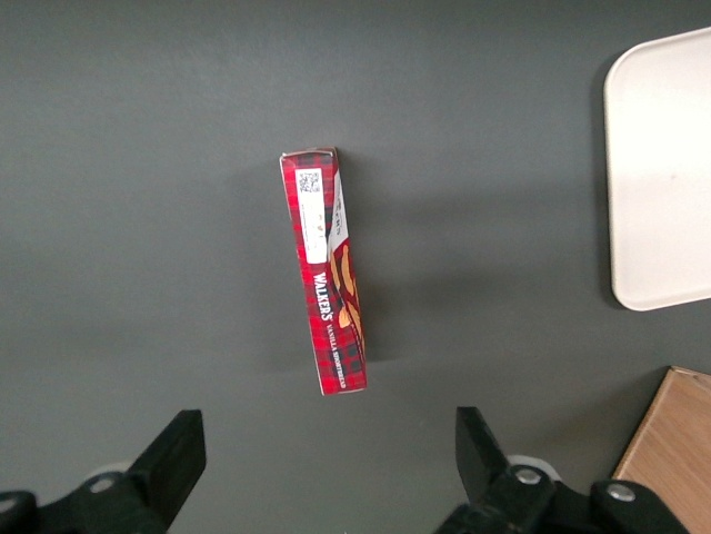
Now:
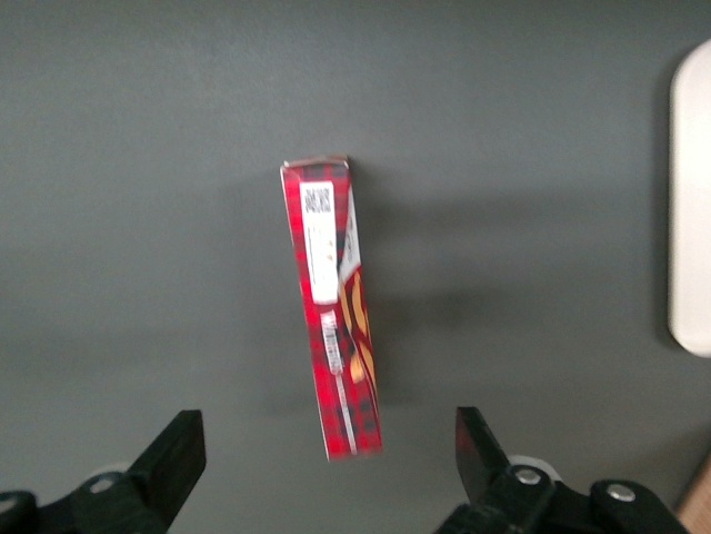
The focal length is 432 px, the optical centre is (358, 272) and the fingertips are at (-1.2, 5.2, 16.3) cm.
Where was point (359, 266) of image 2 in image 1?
[347, 240]
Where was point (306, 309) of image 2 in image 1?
[302, 272]
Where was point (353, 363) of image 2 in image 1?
[341, 314]
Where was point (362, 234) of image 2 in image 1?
[350, 214]
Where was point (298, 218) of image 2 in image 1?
[294, 197]
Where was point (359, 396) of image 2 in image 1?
[347, 342]
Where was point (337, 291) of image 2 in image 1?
[327, 255]
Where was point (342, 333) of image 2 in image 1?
[331, 289]
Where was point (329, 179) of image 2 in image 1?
[318, 166]
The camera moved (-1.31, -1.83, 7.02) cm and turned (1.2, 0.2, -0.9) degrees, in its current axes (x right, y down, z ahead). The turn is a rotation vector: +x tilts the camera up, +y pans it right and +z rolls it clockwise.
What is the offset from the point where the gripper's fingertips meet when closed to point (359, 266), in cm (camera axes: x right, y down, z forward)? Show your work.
Same point in image 1: (347, 240)
Lens distortion: small
With the camera's turn undone = (347, 240) rotated by (-1.2, -0.2, 0.9) degrees = (346, 249)
Shift in y = 249 - 266 = -17 px
Pixels from centre = 249 - 272 = -23 px
Depth = (focal length * move down - pixels from centre * move ahead) / shift = (432 * (-1.83) - (-23) * 7.02) / (-17) = (-790.56 - (-161.46)) / (-17) = -629.1 / (-17) = 37.0 cm
Right of the camera = (x - centre x) * depth / focal length = (359 - 358) * 37.0 / 432 = 0.1 cm
Down from the camera = (y - centre y) * depth / focal length = (266 - 272) * 37.0 / 432 = -0.5 cm
From the fingertips = (right, down, depth) - fingertips = (0.1, -0.5, 37.0) - (-1.2, 5.2, 16.3) = (1.3, -5.7, 20.7) cm
Between the fingers? no
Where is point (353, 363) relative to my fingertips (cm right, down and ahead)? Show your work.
Same point in image 1: (341, 314)
Lens distortion: small
With the camera's turn undone = (341, 314) rotated by (-1.2, -0.2, 0.9) degrees = (339, 323)
Shift in y = 323 - 363 = -40 px
Pixels from centre = 323 - 272 = 51 px
Depth = (focal length * move down - pixels from centre * move ahead) / shift = (432 * (-1.83) - 51 * 7.02) / (-40) = (-790.56 - 358.02) / (-40) = -1148.58 / (-40) = 28.7 cm
Right of the camera = (x - centre x) * depth / focal length = (353 - 358) * 28.7 / 432 = -0.3 cm
Down from the camera = (y - centre y) * depth / focal length = (363 - 272) * 28.7 / 432 = 6.0 cm
From the fingertips = (right, down, depth) - fingertips = (-0.3, 6.0, 28.7) - (-1.2, 5.2, 16.3) = (0.9, 0.8, 12.4) cm
Between the fingers? no
